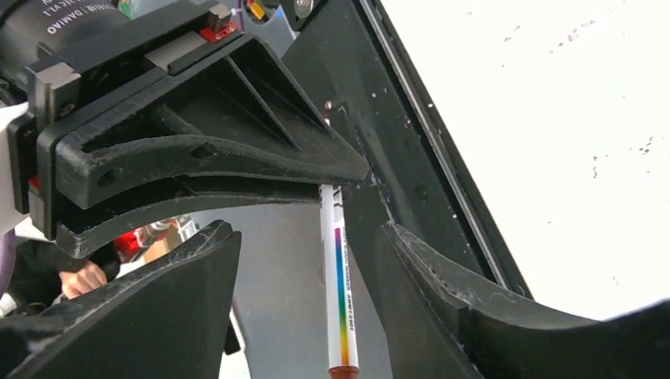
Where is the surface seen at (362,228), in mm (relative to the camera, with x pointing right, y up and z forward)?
(27, -39, 431)

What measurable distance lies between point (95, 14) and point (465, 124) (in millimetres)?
261

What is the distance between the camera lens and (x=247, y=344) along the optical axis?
2.215ft

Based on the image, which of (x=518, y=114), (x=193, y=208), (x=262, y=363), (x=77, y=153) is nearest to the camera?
(x=77, y=153)

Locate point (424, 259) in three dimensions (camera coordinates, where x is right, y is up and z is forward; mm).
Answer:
(21, -17, 104)

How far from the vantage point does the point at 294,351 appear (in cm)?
57.1

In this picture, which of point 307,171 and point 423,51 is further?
point 423,51

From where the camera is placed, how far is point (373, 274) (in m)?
0.43

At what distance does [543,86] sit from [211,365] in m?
0.27

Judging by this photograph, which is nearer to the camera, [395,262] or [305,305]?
[395,262]

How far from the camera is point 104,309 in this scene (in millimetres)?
69

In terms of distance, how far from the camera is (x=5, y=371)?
0.134 ft

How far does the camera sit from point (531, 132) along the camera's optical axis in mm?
295

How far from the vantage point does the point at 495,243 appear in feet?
1.08

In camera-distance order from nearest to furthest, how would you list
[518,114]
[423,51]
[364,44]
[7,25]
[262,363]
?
1. [7,25]
2. [518,114]
3. [423,51]
4. [364,44]
5. [262,363]

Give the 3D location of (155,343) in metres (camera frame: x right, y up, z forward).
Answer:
(-0.031, -0.026, 0.072)

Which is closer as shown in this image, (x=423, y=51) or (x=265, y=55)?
(x=265, y=55)

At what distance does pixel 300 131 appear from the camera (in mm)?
188

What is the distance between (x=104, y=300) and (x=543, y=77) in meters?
0.29

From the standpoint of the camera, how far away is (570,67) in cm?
26.9

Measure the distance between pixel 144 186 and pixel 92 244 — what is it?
2.8 cm

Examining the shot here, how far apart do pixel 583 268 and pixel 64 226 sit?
0.29 meters
